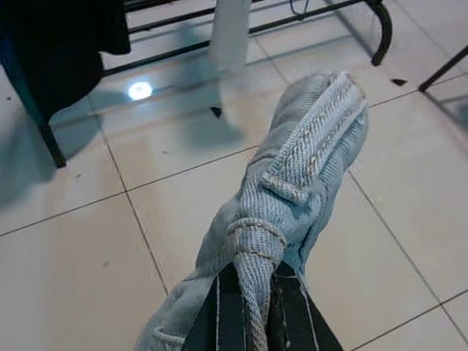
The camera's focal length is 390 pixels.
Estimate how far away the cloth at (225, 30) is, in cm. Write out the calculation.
Real span ≈ 7.3 cm
Endpoints: (212, 29), (247, 32)
Span in pixels = √((247 - 212)² + (32 - 29)²) = 35 px
Depth = focal length × real span / span in pixels = 390 × 7.3 / 35 = 81.3 cm
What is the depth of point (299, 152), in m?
0.106
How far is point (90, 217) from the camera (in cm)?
91.3
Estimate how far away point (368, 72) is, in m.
1.193
